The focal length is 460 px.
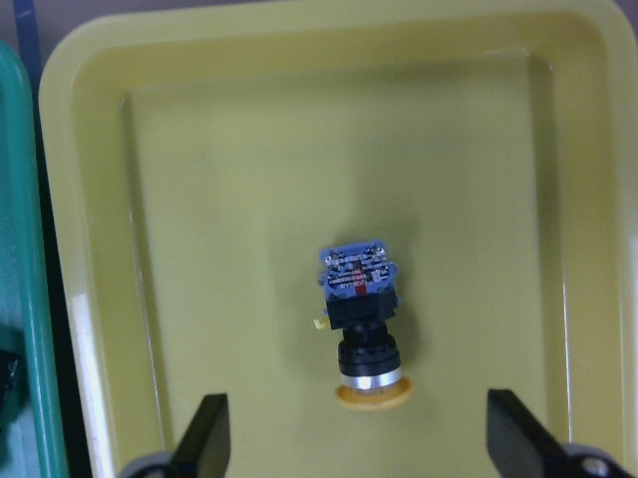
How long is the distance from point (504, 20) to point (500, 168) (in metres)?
0.069

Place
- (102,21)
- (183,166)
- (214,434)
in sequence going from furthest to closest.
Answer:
1. (183,166)
2. (102,21)
3. (214,434)

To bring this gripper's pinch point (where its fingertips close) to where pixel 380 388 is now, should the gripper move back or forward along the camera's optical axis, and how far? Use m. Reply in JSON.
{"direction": "forward", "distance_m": 0.052}

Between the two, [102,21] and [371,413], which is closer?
[102,21]

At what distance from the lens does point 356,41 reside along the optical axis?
0.699 ft

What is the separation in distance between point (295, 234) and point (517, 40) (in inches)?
5.69

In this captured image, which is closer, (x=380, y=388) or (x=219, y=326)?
(x=380, y=388)

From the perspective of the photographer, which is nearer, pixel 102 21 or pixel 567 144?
pixel 102 21

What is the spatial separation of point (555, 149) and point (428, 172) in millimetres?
66

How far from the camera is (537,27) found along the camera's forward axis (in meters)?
0.216

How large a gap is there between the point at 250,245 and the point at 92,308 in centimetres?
7.7

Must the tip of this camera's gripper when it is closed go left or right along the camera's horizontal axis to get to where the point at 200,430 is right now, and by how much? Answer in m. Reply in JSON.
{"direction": "left", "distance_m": 0.044}

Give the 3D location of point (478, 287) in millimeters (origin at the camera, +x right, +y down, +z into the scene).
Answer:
(82, 25, 240)

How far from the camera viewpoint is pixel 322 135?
232 millimetres

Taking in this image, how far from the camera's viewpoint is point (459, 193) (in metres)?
0.236

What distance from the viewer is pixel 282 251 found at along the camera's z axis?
23.6cm

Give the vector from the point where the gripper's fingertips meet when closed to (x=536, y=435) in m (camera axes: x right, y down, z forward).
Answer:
(0.043, -0.008, -0.043)

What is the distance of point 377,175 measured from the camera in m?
0.234

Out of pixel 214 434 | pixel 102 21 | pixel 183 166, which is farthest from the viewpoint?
pixel 183 166

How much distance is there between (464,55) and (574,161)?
0.251 ft

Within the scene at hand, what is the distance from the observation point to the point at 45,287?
211 millimetres

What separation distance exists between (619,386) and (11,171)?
29.7 centimetres

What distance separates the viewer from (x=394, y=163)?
0.234m

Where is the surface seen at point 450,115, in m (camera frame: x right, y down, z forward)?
(0.065, -0.062, 0.233)

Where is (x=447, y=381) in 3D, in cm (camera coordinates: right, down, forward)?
(6.6, 7.5, 24.4)

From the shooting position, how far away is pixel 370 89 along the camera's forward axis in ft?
0.758

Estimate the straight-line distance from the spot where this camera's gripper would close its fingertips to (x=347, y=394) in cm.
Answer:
5.9
